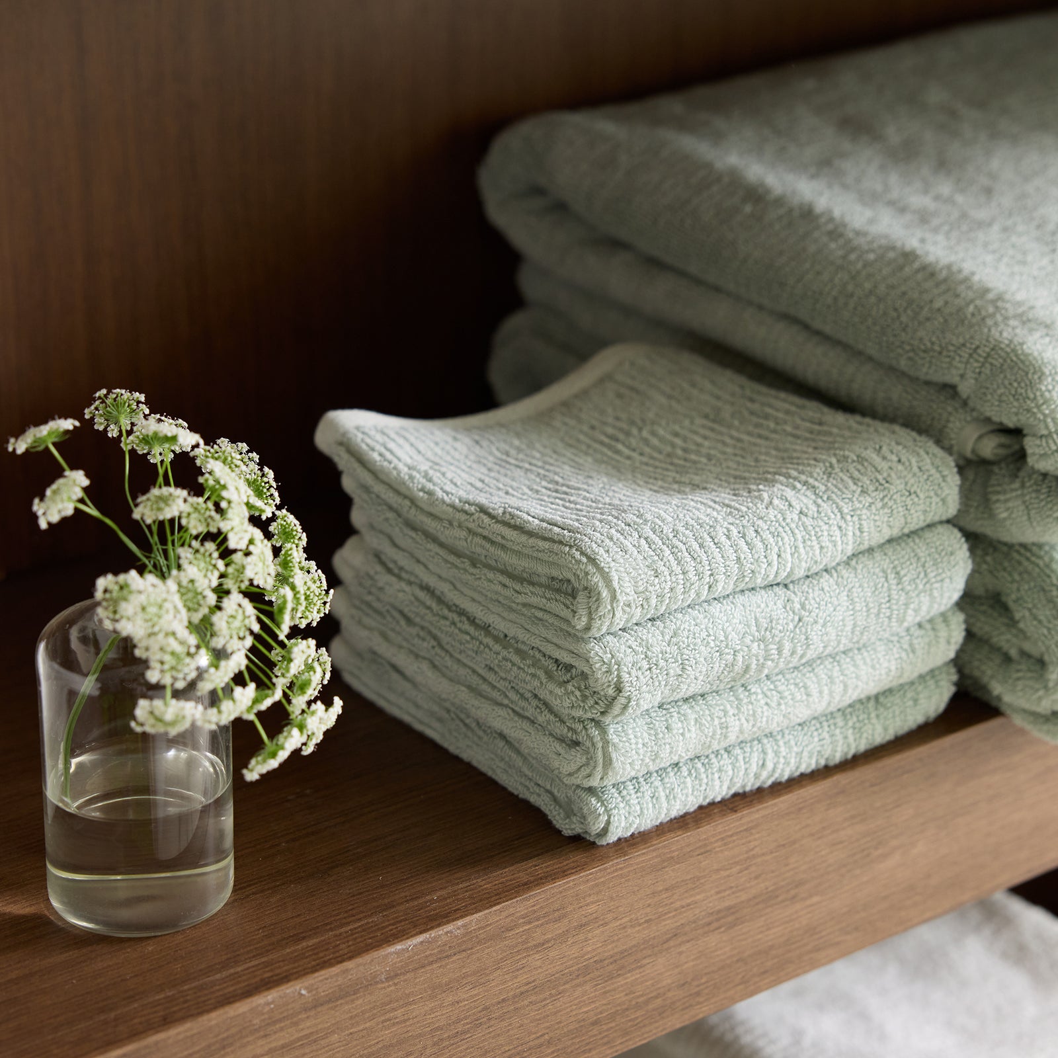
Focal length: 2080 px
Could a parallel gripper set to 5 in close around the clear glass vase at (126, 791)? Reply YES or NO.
YES.

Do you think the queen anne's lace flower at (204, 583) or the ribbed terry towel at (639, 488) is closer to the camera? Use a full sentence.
In the comparison between the queen anne's lace flower at (204, 583) and the ribbed terry towel at (639, 488), the closer to the camera is the queen anne's lace flower.

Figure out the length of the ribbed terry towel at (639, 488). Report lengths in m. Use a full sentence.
At full length, the ribbed terry towel at (639, 488) measures close to 0.220 m.

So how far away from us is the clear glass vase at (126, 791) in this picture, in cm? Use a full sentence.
The clear glass vase at (126, 791) has a depth from the camera of 66.3 cm.

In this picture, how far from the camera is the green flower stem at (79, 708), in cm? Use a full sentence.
Looking through the camera, the green flower stem at (79, 708) is about 65.9 cm away.

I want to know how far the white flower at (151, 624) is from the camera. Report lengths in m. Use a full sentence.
The distance from the camera to the white flower at (151, 624) is 0.606 m.

